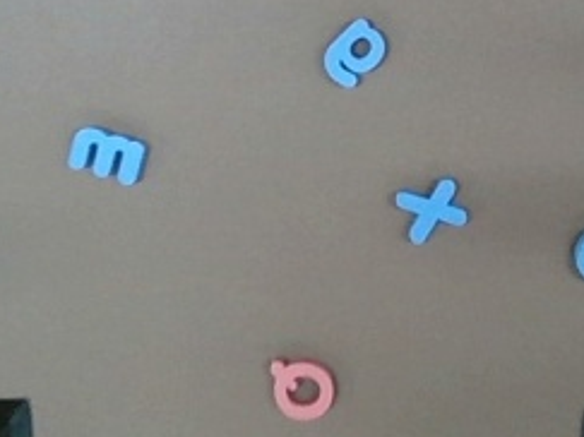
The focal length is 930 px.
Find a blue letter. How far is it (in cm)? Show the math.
Pixel: (349, 66)
Endpoints: (332, 76), (376, 32)
Size in pixels = √((376 - 332)² + (76 - 32)²) = 62 px
Physical size ≈ 3.2 cm
Depth = focal length · physical size / size in pixels = 930 · 3.2 / 62 = 48.0 cm
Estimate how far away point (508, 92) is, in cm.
48.8
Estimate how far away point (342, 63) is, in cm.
48.2
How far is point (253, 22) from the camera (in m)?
0.486
